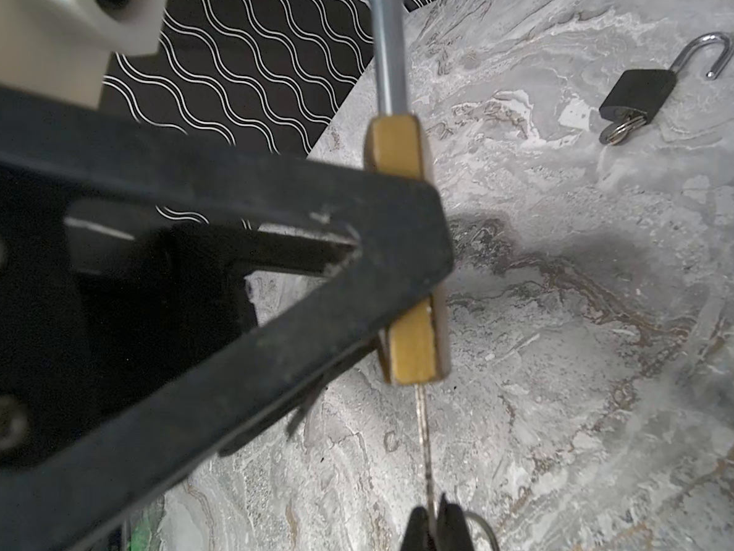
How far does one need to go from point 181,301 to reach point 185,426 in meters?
0.07

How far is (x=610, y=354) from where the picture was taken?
17.1cm

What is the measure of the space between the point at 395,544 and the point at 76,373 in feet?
0.63

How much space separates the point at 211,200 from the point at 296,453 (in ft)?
0.92

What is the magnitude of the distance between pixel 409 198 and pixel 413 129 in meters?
0.01

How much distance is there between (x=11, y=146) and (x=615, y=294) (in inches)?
8.12

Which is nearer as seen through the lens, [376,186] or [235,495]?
[376,186]

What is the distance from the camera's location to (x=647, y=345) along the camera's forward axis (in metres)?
0.16

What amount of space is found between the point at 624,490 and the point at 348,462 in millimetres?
168

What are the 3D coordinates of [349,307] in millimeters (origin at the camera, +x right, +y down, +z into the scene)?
(-2, 5, 64)

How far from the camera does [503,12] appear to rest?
42.4 centimetres

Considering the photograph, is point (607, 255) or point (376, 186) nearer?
point (376, 186)

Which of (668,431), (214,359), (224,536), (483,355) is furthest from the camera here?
(224,536)

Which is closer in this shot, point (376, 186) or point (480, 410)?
point (376, 186)

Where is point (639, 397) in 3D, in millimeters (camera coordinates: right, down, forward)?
(113, 47, 154)

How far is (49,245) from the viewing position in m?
0.07

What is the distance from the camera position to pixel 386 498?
0.23 m

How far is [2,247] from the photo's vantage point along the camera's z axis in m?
0.06

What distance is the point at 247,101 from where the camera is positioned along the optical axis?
682 mm

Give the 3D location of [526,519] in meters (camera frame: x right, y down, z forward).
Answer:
(0.069, 0.098, 0.165)

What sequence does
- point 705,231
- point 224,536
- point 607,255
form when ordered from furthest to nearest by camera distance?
point 224,536
point 607,255
point 705,231

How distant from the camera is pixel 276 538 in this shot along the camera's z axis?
28.1cm

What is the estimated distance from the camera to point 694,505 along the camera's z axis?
0.407ft
